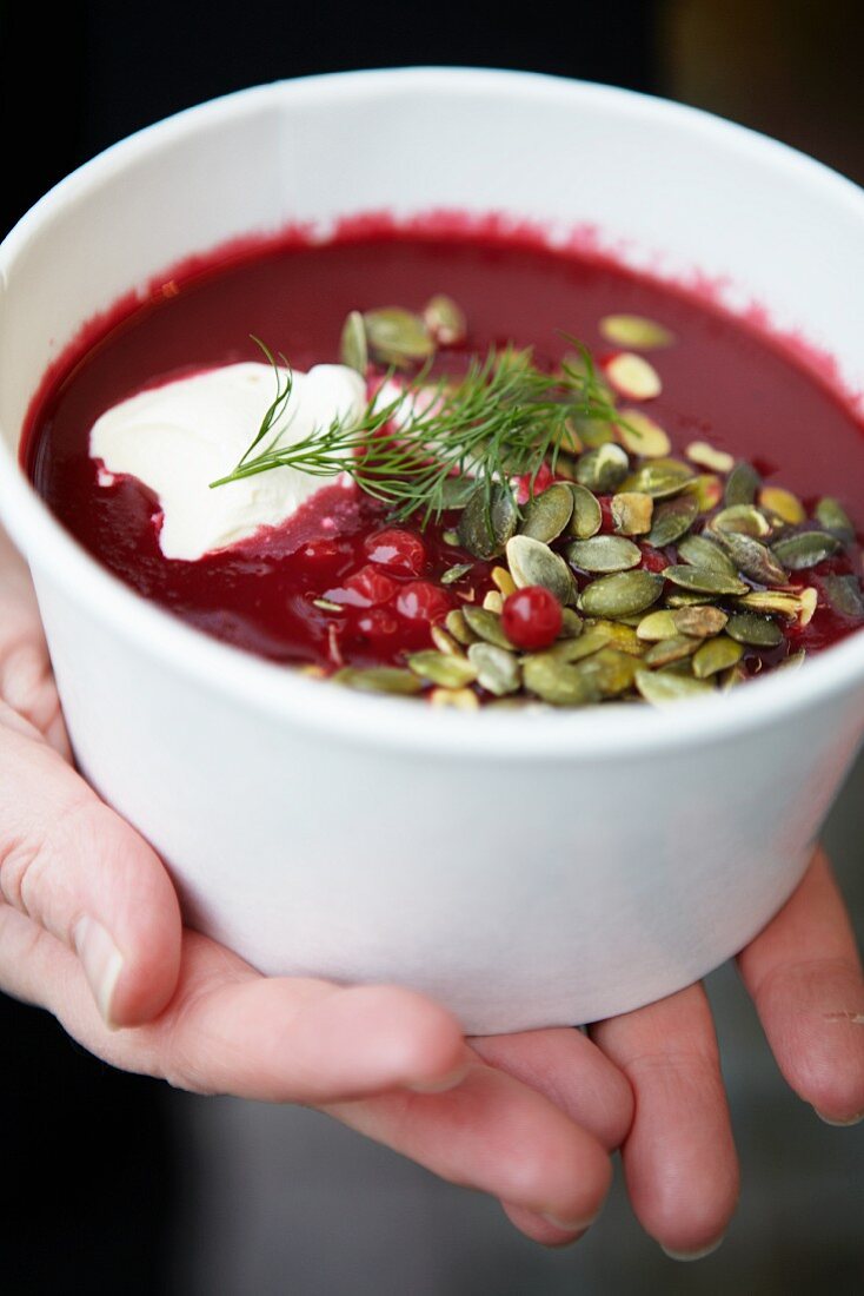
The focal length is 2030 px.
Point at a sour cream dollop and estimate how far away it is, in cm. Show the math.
Location: (214, 445)
Edges: (105, 482), (364, 397)
Span in the image = sqrt((364 - 105)**2 + (482 - 397)**2) = 273 px
Actual span ~ 4.0 cm
Depth = focal length * actual span / span in the image = 2030 * 4.0 / 273 = 29.7 cm
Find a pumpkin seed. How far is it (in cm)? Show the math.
Location: (704, 581)
Edges: (663, 573), (748, 587)
Span in the image = sqrt((748 - 663)**2 + (587 - 573)**2) = 86 px
Actual span ~ 1.2 cm
Depth = focal length * actual span / span in the image = 2030 * 1.2 / 86 = 28.3 cm
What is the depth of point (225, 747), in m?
0.243
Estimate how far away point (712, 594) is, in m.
0.287
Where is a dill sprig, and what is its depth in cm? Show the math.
Location: (440, 430)
Edges: (211, 484), (611, 403)
Span in the image = sqrt((611 - 211)**2 + (484 - 403)**2) = 408 px
Actual span ~ 6.2 cm
Depth = focal length * actual span / span in the image = 2030 * 6.2 / 408 = 30.8 cm
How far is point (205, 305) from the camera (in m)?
0.328
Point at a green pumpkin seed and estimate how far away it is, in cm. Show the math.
Location: (620, 594)
Edges: (579, 604), (662, 584)
Span in the image = sqrt((662 - 579)**2 + (604 - 584)**2) = 85 px
Actual span ~ 1.2 cm
Depth = focal length * actual span / span in the image = 2030 * 1.2 / 85 = 28.7 cm
